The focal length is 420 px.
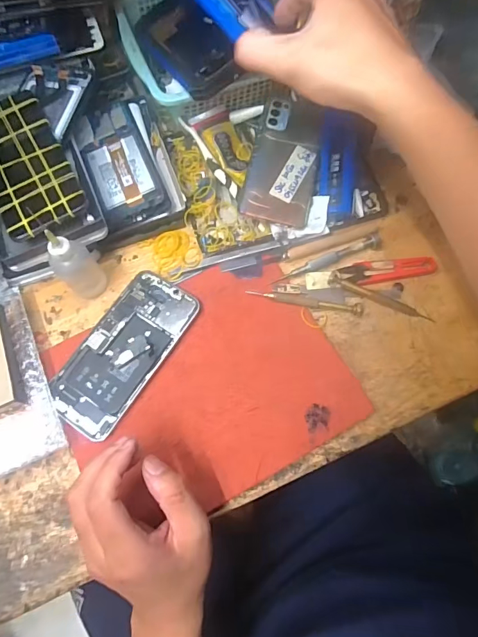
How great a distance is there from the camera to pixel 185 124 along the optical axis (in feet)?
1.522

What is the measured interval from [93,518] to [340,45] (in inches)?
13.37

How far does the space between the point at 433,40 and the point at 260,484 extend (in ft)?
2.242

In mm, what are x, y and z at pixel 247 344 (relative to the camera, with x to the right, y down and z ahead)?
(8, 25, 408)

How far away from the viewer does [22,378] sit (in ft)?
1.260

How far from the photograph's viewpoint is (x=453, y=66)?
2.110ft

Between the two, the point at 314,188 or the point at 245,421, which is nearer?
the point at 245,421

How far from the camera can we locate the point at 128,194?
1.443 feet

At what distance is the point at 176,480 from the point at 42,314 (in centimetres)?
23.4

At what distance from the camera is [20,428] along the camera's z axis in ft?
1.211

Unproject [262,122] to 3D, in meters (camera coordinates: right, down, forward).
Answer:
(0.026, -0.216, 0.453)

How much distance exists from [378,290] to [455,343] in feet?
0.281

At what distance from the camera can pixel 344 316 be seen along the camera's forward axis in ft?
1.380

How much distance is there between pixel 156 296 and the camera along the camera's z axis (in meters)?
0.424

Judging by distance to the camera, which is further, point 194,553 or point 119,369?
point 119,369

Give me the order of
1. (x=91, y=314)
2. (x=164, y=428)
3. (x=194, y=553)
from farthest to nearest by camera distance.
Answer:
(x=91, y=314)
(x=164, y=428)
(x=194, y=553)

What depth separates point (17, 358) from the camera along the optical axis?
388mm

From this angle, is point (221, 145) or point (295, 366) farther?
point (221, 145)

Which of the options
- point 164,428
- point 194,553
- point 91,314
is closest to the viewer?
point 194,553

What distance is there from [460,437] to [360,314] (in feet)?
2.093

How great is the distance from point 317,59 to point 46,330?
0.347m

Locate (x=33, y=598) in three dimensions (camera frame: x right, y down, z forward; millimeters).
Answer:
(-164, 223, 345)

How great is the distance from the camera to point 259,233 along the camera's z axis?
1.472 ft
